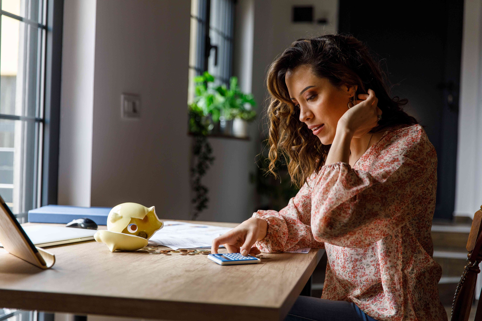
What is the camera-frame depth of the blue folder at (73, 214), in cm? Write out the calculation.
Edges: (27, 212), (107, 216)
Real span across the line of sight ≈ 26.1 cm
Span in pixels = √((107 − 27)² + (216 − 212)²) = 80 px
Focal length ≈ 420 px
Depth = focal length × real span / span in pixels = 420 × 26.1 / 80 = 137.0 cm
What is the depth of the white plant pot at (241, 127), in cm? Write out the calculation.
Edges: (240, 118), (240, 137)
Real span across the line of sight ≈ 17.7 cm
Span in pixels = 137 − 118 = 19 px
Depth = focal length × real span / span in pixels = 420 × 17.7 / 19 = 391.3 cm
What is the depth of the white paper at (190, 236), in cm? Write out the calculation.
Edges: (149, 241), (231, 228)
Real span across the line of sight ≈ 24.9 cm
Span in pixels = √((231 − 149)² + (241 − 228)²) = 83 px
Depth = focal length × real span / span in pixels = 420 × 24.9 / 83 = 126.0 cm
